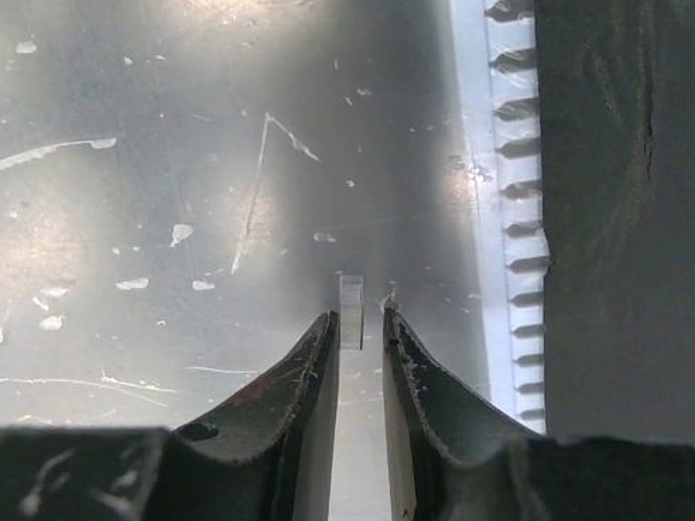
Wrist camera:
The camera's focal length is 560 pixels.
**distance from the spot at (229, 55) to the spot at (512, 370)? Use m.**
0.114

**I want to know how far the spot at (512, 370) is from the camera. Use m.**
0.161

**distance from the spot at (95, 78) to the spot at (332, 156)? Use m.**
0.055

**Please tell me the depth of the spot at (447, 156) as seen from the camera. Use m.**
0.129

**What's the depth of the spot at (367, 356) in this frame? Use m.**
0.158

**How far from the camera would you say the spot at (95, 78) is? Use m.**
0.122

